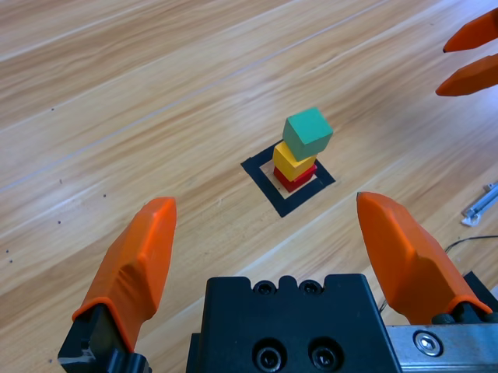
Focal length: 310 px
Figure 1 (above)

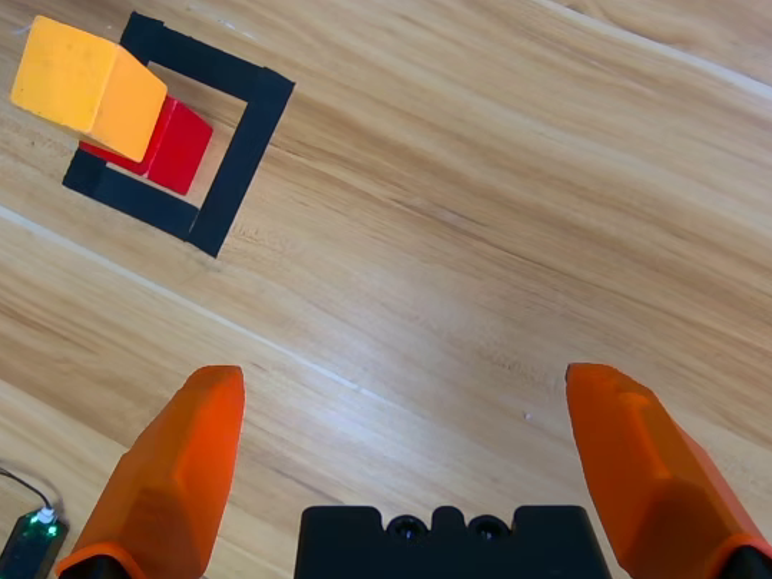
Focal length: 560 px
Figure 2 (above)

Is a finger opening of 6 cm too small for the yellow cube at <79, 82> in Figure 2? No.
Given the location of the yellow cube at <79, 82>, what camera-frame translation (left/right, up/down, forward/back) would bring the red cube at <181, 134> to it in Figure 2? Left by 2 cm, then up by 0 cm, then back by 5 cm.
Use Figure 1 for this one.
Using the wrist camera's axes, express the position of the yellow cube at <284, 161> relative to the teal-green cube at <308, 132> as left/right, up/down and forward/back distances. Left by 2 cm, then down by 3 cm, then forward by 4 cm.
